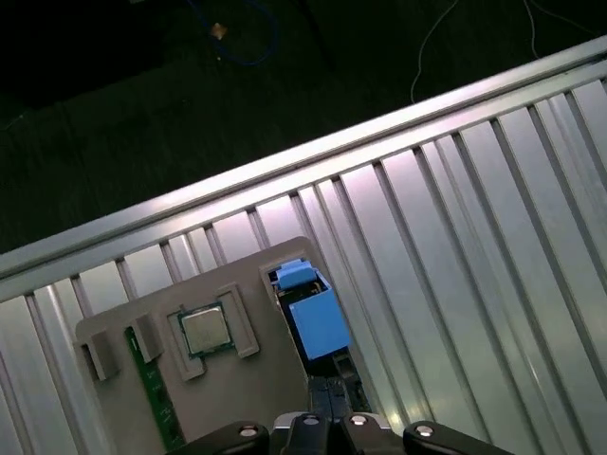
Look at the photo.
I'd like the distance from the camera to the blue bracket @ (x=319, y=322).
Answer:
166 mm
Of the two, the spot at (x=377, y=354) and the spot at (x=440, y=39), which one is farther back?
Answer:
The spot at (x=440, y=39)
Which is closer: the spot at (x=533, y=70), the spot at (x=407, y=41)?
Answer:
The spot at (x=533, y=70)
Distance from camera: which is greater, the spot at (x=548, y=397) or the spot at (x=389, y=34)?
Answer:
The spot at (x=389, y=34)
Along the viewing direction, how far away is the spot at (x=35, y=154)?
Answer:
1074 mm
